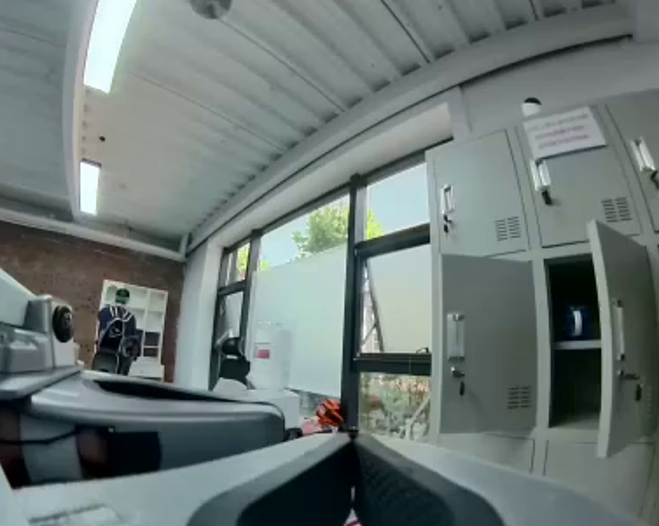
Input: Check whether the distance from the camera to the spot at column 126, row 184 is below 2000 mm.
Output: no
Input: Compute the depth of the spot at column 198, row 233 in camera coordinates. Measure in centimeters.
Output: 421.0 cm
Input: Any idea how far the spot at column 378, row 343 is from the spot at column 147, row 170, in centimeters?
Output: 309.7 cm
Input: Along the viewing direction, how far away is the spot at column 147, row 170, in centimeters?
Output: 273.2 cm
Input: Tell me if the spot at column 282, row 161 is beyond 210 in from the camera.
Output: no
